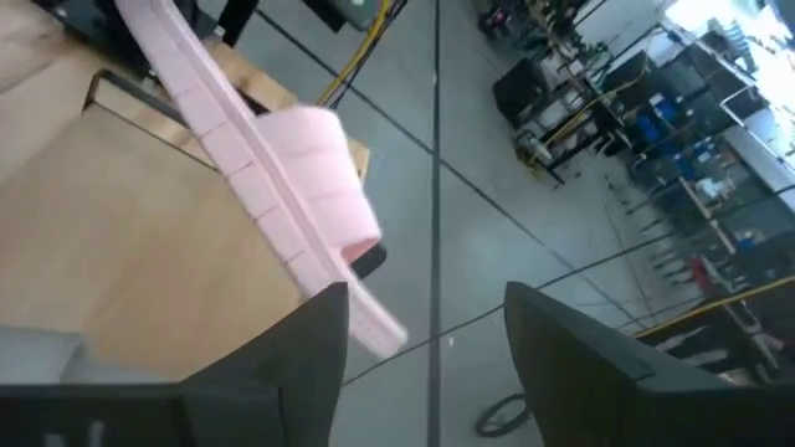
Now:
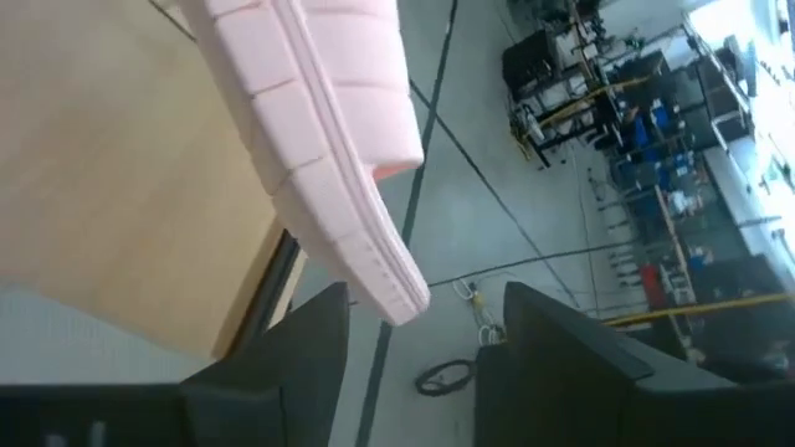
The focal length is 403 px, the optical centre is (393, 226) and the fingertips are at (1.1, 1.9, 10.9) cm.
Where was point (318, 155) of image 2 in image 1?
[301, 249]
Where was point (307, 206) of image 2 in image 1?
[299, 284]
